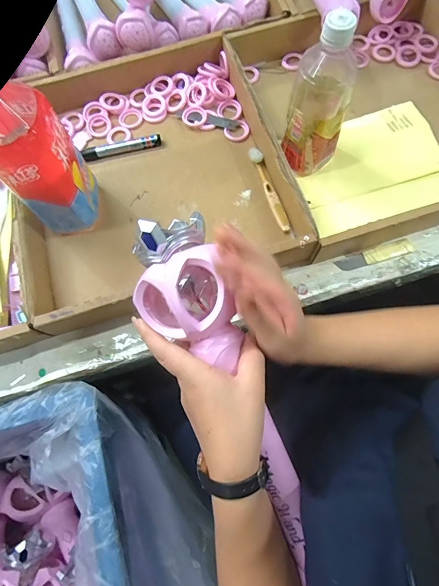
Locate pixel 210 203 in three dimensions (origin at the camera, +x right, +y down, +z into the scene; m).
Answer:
(-0.012, -0.126, 0.473)

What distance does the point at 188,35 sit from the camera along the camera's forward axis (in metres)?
0.532

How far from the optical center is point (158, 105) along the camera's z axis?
522 millimetres

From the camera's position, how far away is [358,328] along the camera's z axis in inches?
13.44

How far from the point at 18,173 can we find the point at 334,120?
13.94 inches

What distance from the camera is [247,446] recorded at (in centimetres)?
25.3

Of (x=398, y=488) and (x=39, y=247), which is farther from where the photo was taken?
(x=39, y=247)

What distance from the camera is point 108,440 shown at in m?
0.400

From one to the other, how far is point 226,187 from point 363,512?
401 millimetres

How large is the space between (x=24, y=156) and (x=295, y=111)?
30.4 centimetres

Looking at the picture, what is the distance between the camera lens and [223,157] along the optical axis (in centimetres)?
49.5

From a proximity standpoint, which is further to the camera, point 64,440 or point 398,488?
point 64,440

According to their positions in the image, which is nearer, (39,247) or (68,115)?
(39,247)

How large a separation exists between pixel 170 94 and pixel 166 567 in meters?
0.657

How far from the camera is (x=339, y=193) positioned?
1.553 ft

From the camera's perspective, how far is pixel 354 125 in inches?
19.55

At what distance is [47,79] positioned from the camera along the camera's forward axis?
493mm

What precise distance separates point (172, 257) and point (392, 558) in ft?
0.789

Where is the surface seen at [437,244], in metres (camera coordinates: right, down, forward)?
(0.290, -0.064, 0.446)

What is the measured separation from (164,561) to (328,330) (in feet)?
1.153

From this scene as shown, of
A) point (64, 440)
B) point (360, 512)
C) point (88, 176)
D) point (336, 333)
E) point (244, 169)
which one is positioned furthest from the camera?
point (244, 169)

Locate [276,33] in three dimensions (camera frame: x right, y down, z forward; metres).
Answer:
(0.088, -0.402, 0.520)

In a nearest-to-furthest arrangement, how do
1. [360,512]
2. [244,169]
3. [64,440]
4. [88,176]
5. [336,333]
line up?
[360,512]
[336,333]
[64,440]
[88,176]
[244,169]
